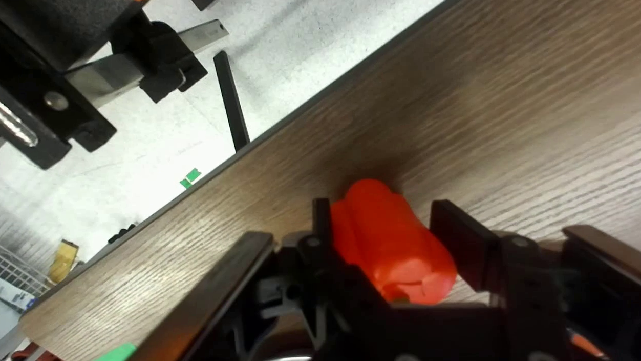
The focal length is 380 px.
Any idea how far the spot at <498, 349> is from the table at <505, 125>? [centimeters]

Approximately 11.2 cm.

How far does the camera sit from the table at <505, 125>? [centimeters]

16.6 cm or so.

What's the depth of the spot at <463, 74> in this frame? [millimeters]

I'd say 156 mm.

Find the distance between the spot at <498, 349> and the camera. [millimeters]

It's 83 mm away.

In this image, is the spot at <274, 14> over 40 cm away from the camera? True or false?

True.

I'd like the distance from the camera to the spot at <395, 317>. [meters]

It's 0.083 m away.

